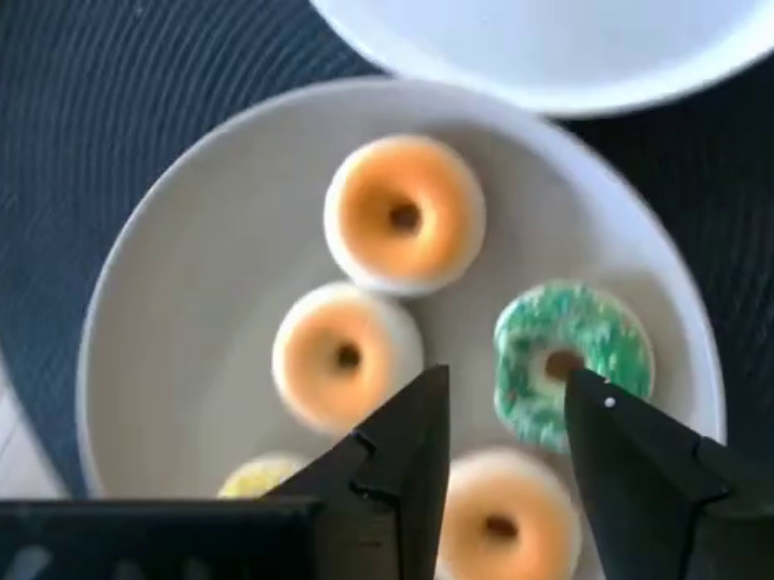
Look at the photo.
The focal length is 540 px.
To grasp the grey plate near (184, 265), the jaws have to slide left.
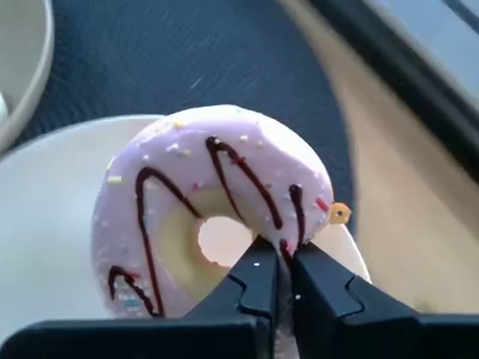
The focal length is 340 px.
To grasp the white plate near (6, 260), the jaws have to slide left.
